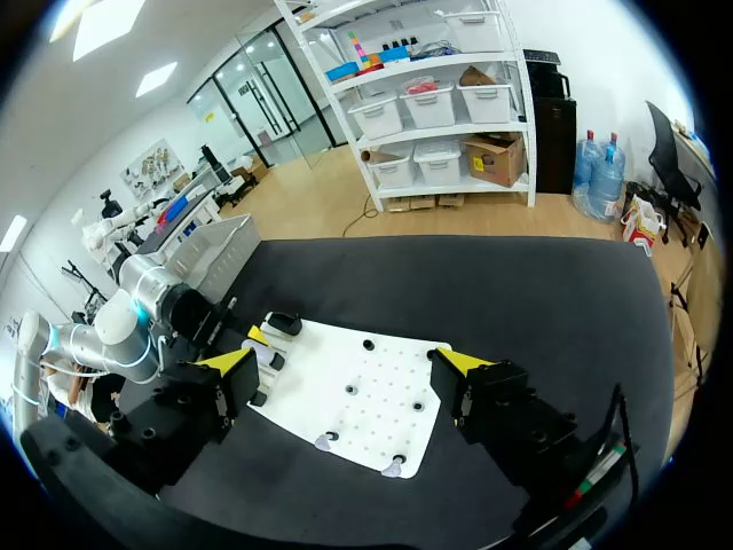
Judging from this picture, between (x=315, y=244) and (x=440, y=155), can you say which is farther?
(x=440, y=155)

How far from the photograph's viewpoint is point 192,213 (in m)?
1.543

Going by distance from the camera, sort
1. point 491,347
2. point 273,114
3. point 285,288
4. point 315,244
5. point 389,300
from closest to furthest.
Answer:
1. point 491,347
2. point 389,300
3. point 285,288
4. point 315,244
5. point 273,114

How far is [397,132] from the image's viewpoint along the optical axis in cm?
129.4

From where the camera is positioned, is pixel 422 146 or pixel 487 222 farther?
pixel 422 146

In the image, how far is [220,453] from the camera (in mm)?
242

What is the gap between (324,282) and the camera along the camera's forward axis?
41.0cm

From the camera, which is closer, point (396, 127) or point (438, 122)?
point (438, 122)

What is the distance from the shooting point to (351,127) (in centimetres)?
138.8

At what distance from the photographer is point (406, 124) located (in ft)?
4.300

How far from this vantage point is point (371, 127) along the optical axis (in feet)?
4.278

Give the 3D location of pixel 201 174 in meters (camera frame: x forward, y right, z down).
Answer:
(3.405, -2.638, -1.615)

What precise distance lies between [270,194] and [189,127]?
8.676 ft

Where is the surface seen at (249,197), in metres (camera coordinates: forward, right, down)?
(3.455, -1.620, -1.093)

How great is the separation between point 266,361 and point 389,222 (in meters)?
1.555

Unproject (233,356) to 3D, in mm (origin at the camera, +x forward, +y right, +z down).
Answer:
(89, -51, 38)

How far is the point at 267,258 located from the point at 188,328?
279mm

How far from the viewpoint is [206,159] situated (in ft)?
10.693

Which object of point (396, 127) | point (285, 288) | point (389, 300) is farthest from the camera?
point (396, 127)

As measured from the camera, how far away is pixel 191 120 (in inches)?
130.42

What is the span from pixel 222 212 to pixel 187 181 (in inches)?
43.85

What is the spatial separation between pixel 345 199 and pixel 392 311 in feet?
6.553

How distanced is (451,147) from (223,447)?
172.8 centimetres
